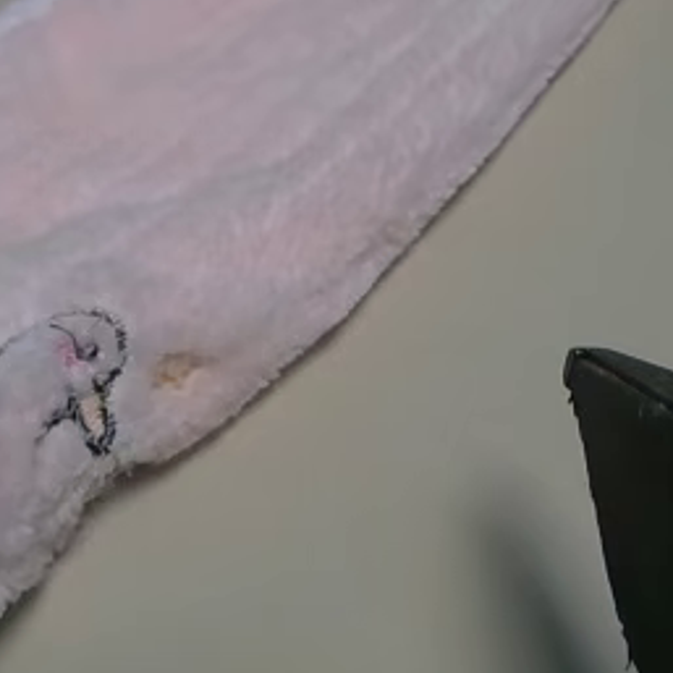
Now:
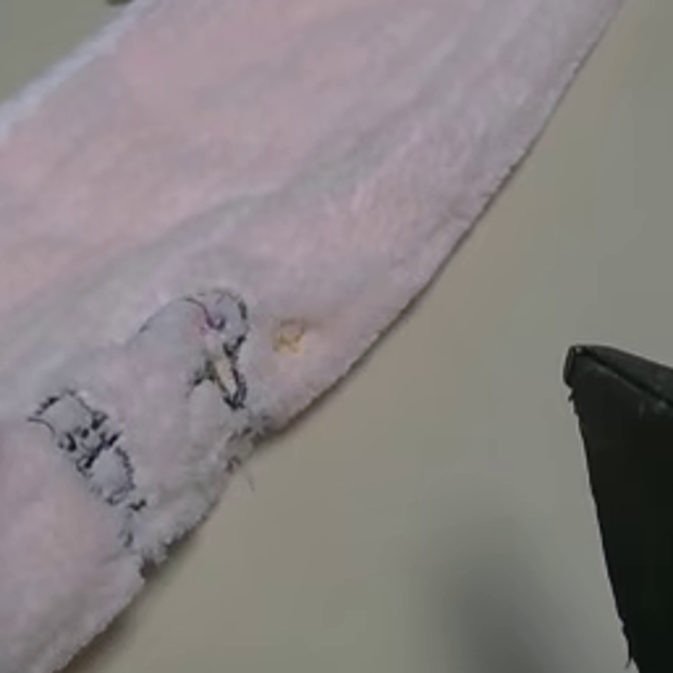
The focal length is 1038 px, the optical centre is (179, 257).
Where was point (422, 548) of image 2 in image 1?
[290, 632]
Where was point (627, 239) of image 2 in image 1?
[585, 284]
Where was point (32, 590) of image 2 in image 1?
out of view
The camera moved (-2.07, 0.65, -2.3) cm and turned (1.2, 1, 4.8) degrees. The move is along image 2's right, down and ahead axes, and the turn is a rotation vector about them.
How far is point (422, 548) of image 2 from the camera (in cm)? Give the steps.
Same point in image 1: (290, 632)
Lens distortion: small
Corrected for the turn = (290, 632) rotated by (-1.2, -1, -4.8) degrees = (305, 646)
Disparity in x = 305 − 422 = -117 px
Pixels from centre = 305 − 179 = 126 px
Depth = (focal length × move right − pixels from centre × move ahead) ÷ disparity = (1038 × (-2.07) − 126 × (-2.3)) ÷ (-117) = (-2148.66 − (-289.8)) ÷ (-117) = -1858.86 ÷ (-117) = 15.9 cm
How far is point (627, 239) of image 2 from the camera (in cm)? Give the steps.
Same point in image 1: (585, 284)
Lens distortion: small
Corrected for the turn = (585, 284) rotated by (-1.2, -1, -4.8) degrees = (566, 272)
Disparity in x = 566 − 627 = -61 px
Pixels from centre = 566 − 179 = 387 px
Depth = (focal length × move right − pixels from centre × move ahead) ÷ disparity = (1038 × (-2.07) − 387 × (-2.3)) ÷ (-61) = (-2148.66 − (-890.1)) ÷ (-61) = -1258.56 ÷ (-61) = 20.6 cm
